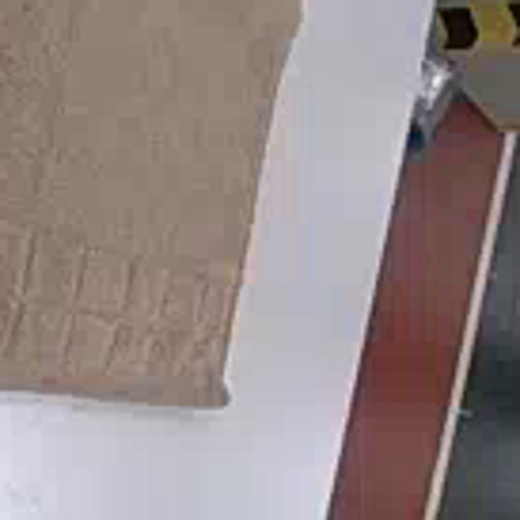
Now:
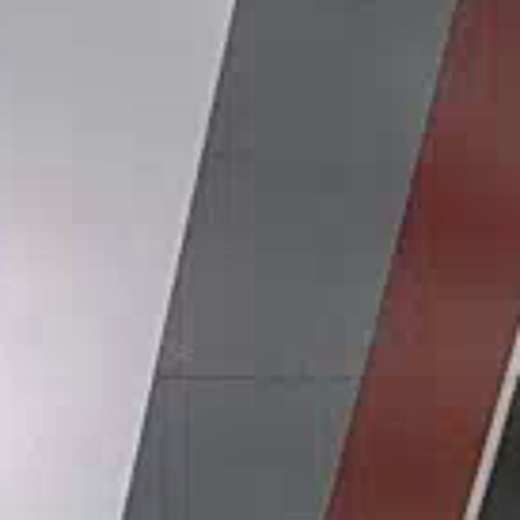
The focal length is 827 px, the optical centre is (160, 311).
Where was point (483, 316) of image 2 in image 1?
[410, 445]
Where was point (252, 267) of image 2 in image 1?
hidden
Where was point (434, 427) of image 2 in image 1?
out of view
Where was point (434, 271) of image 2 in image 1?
[370, 405]
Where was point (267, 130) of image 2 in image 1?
hidden
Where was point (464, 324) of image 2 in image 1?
[395, 452]
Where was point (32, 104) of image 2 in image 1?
[286, 351]
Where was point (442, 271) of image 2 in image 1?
[375, 405]
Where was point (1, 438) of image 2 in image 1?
out of view
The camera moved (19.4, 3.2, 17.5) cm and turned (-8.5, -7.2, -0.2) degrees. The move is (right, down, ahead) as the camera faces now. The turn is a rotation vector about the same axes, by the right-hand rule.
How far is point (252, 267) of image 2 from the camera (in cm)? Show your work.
Same point in image 1: hidden, so can't triangulate
Depth ≈ 167.4 cm
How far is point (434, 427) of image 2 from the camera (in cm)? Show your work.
Same point in image 1: out of view, so can't triangulate
Depth ≈ 240.9 cm
